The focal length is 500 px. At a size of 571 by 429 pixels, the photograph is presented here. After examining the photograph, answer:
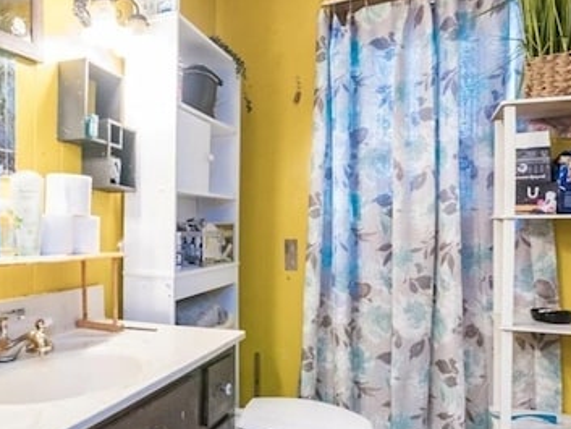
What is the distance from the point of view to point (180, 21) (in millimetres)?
1643

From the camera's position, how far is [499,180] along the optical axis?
1.99 m

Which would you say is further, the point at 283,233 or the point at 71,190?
the point at 283,233

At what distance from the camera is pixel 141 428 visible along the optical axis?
0.89 metres

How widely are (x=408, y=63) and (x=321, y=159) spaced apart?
19.6 inches

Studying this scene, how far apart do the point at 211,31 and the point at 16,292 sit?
63.8 inches

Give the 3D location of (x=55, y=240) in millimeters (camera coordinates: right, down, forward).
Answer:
(-560, 62, 1144)

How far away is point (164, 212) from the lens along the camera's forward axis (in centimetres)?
159

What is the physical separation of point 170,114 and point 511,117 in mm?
1144

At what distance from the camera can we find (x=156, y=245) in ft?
5.23

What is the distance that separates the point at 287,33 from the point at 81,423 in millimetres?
2023

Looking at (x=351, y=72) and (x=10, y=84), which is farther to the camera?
(x=351, y=72)

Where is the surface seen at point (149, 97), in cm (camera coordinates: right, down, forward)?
(-45, -38, 162)

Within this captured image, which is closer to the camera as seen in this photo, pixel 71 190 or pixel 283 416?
pixel 71 190

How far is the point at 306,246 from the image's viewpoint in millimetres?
2278

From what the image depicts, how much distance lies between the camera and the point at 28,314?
1.20m

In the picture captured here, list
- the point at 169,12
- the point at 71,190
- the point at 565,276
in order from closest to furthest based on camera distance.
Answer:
the point at 71,190 < the point at 169,12 < the point at 565,276

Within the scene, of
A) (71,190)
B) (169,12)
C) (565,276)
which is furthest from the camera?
(565,276)

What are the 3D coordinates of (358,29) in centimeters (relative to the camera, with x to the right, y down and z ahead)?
(29, -77, 221)

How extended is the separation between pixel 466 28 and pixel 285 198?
3.19 feet

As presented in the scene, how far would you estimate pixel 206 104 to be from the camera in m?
1.94

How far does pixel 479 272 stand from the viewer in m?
2.07

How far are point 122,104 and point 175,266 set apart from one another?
1.87 feet
